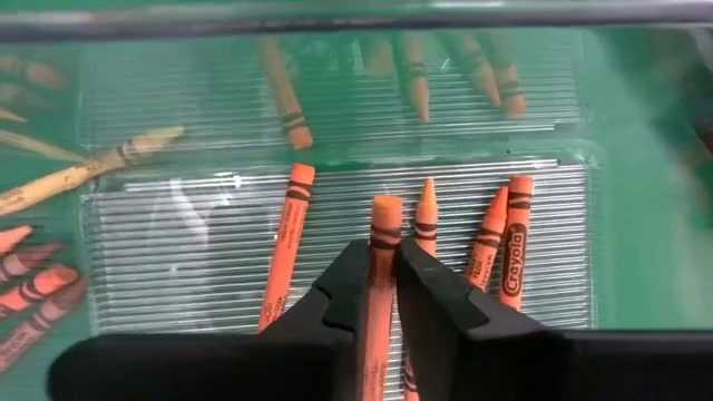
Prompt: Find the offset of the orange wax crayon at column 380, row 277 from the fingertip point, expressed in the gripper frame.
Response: The fingertips need to go 0 cm left, 0 cm down and 1 cm back.

